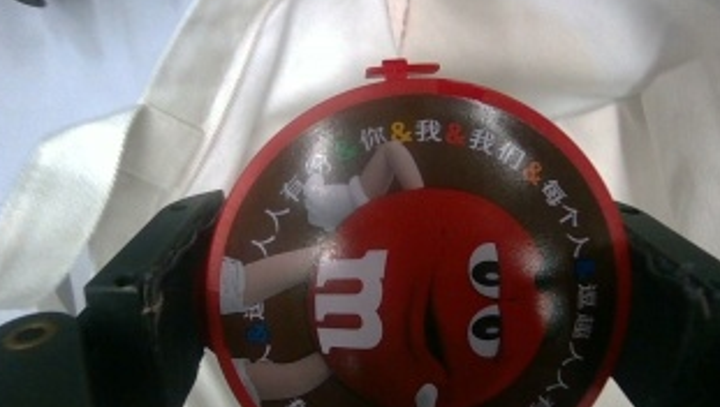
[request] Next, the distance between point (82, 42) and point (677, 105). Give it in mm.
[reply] 262 millimetres
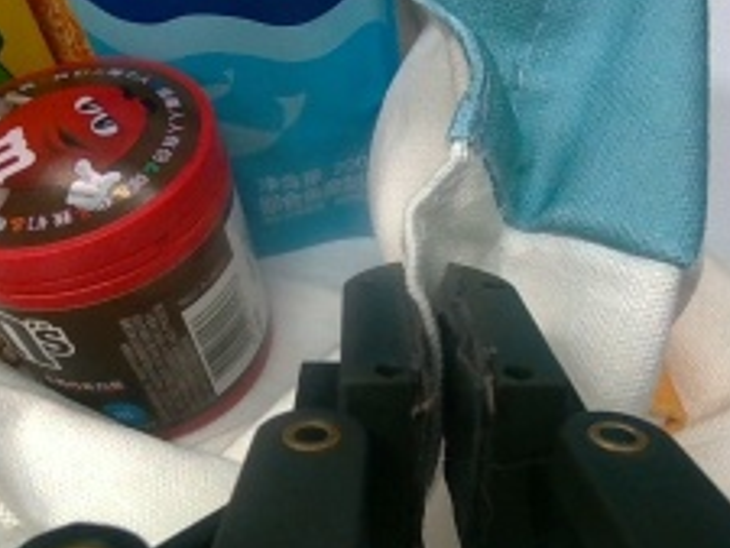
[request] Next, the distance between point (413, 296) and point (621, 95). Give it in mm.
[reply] 64 millimetres
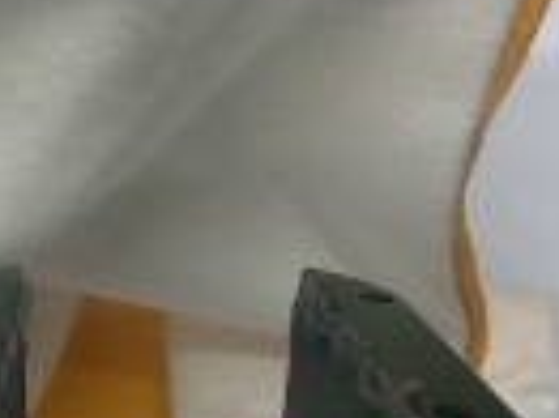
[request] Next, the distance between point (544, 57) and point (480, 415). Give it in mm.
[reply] 305 millimetres
